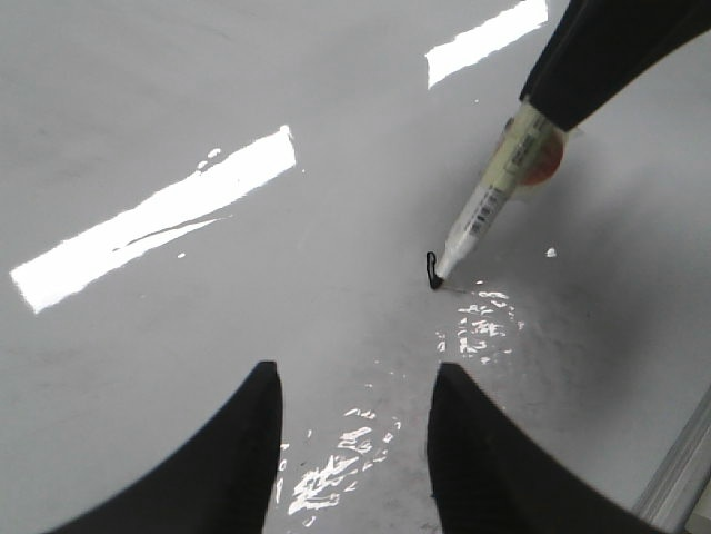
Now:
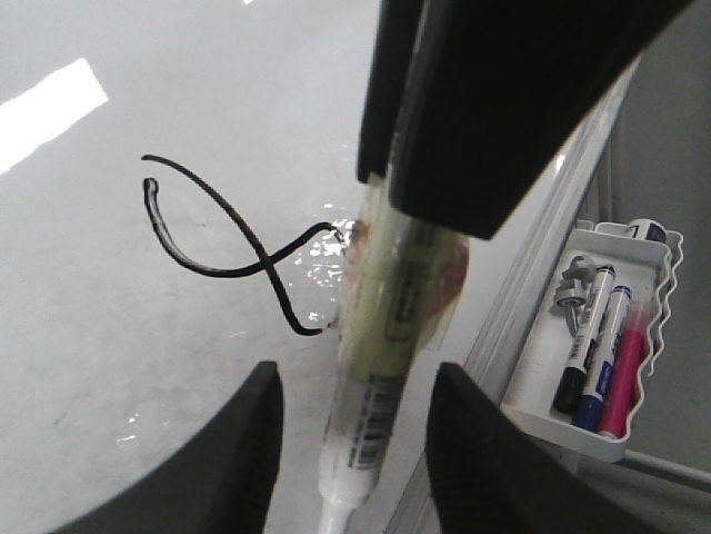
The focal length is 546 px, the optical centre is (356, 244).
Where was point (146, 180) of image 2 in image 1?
[431, 253]
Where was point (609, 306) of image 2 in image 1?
out of view
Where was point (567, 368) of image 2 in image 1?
out of view
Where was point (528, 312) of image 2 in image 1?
out of view
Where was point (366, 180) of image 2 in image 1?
moved
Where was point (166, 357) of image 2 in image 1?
hidden
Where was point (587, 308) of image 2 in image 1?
out of view
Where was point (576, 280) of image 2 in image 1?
out of view
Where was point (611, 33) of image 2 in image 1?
on the gripper
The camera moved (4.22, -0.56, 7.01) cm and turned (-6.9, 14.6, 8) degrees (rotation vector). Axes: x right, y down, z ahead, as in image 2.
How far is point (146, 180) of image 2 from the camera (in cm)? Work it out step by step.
In image 1: (431, 253)
Lens distortion: small
Corrected for the turn = (431, 253) rotated by (6.9, -14.6, -8) degrees = (287, 186)
Parallax in x = 287 - 146 = 141 px
Pixels from centre = 287 - 356 = -69 px
Depth = (focal length * move right - pixels from centre * move ahead) / parallax = (546 * 4.22 - (-69) * 7.01) / 141 = (2304.12 - (-483.69)) / 141 = 2787.81 / 141 = 19.8 cm
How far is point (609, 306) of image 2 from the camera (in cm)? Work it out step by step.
In image 1: out of view, so can't triangulate
Estimated depth ~ 45.5 cm
